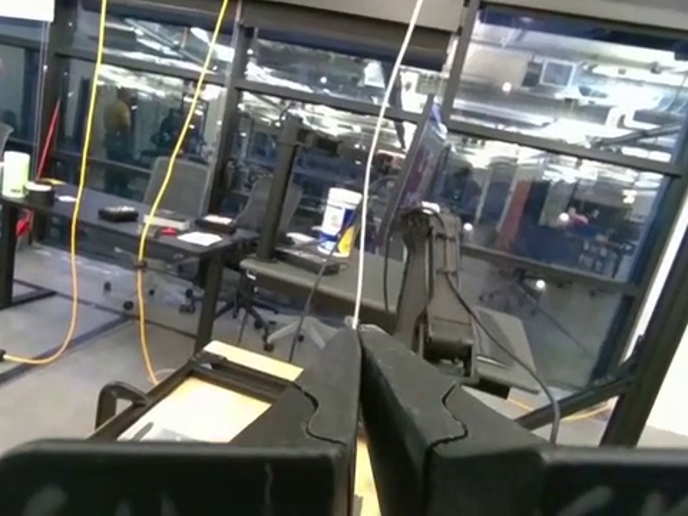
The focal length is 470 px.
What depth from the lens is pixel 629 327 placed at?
355.0 cm

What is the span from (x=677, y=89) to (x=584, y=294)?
1492 mm

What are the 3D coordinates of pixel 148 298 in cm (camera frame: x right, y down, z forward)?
(-148.1, 30.9, 338.9)

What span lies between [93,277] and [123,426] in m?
3.308

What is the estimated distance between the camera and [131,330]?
286.9 cm

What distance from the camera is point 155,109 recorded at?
3.654 meters

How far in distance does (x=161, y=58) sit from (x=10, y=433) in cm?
293.7

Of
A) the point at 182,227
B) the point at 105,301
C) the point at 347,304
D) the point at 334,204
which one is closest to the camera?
the point at 347,304

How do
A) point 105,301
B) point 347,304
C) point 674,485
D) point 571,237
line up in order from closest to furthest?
1. point 674,485
2. point 347,304
3. point 105,301
4. point 571,237

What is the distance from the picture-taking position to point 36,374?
215.8 cm

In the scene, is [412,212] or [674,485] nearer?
[674,485]

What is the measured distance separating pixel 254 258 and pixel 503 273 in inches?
108.56

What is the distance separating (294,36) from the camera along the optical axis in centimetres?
343.3

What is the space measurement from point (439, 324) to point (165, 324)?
280.3 cm

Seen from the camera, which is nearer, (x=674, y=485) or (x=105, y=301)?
(x=674, y=485)

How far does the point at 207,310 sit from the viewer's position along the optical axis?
2.522 meters

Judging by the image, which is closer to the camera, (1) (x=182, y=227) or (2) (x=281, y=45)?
(1) (x=182, y=227)

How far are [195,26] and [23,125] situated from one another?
66.38 inches

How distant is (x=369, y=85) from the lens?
3.433m

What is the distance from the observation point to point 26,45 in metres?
3.542

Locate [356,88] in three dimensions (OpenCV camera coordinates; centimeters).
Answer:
(8.3, -125.1, 344.5)

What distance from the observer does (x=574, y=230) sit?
3528 millimetres

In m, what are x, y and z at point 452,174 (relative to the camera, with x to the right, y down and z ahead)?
(0.802, -0.628, 3.561)
